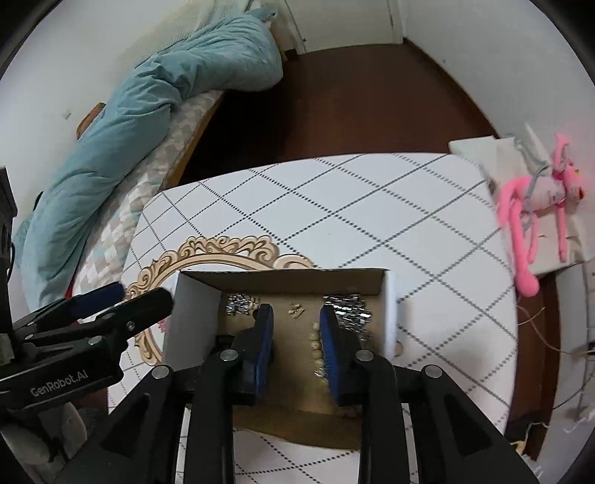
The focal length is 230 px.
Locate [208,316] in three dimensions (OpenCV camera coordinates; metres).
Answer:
(-0.092, 0.066, 0.223)

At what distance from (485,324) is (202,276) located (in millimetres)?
267

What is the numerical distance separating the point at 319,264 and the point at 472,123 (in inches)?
45.52

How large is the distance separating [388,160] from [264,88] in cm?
98.5

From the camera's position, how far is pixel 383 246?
21.4cm

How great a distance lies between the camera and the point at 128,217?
0.38m

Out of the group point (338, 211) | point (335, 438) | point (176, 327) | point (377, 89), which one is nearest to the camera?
point (335, 438)

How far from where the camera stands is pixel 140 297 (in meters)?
0.11

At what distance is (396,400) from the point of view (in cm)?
5.8

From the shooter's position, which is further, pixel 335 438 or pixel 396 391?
pixel 335 438

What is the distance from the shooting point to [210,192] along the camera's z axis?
0.32 meters

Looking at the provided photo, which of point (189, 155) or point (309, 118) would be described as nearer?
point (189, 155)

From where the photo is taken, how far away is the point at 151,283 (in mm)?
296

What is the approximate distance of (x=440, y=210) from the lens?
0.679ft

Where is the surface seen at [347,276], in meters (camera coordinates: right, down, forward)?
(0.035, 0.016, 0.156)

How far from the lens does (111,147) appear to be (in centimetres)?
32.5

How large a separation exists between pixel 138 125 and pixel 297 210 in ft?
1.41
